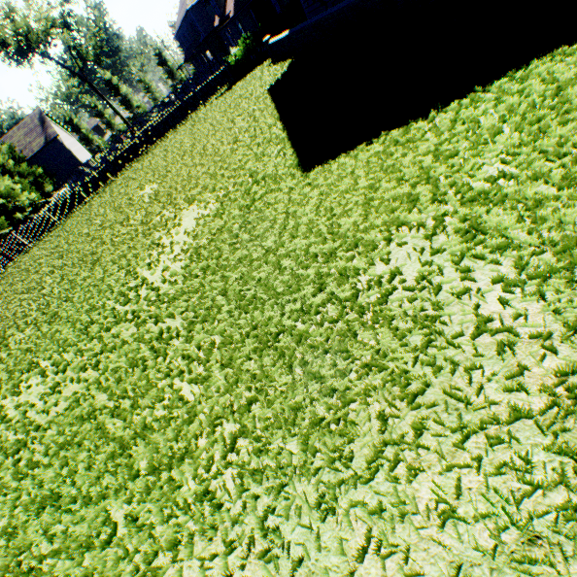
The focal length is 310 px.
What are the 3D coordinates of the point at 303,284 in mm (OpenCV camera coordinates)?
(153, -45, 3164)

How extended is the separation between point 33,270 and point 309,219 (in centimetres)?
1498

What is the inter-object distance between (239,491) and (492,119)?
4259 mm

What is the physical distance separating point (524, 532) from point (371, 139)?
15.4 feet

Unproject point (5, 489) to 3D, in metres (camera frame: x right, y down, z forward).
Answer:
(-3.34, 2.37, 3.61)

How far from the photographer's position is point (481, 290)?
2157 mm

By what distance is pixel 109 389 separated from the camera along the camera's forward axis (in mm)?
3945

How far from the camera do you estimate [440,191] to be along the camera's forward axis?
3.04m

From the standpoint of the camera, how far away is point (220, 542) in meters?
2.02

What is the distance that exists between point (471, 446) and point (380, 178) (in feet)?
9.84

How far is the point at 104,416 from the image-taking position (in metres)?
3.54

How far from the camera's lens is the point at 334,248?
3.32 metres

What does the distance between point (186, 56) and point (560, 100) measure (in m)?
69.6

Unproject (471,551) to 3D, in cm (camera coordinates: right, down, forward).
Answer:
(82, 118, 139)

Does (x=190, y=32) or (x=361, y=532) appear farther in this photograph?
(x=190, y=32)

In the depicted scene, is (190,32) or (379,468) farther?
(190,32)

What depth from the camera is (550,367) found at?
1642mm

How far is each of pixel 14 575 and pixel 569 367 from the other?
4561mm

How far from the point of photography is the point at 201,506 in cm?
220

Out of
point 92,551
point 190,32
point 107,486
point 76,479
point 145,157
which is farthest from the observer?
point 190,32

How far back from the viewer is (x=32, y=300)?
9.63 metres

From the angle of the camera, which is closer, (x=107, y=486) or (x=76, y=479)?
(x=107, y=486)

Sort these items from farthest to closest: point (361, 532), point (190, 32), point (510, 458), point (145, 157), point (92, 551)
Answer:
point (190, 32), point (145, 157), point (92, 551), point (361, 532), point (510, 458)
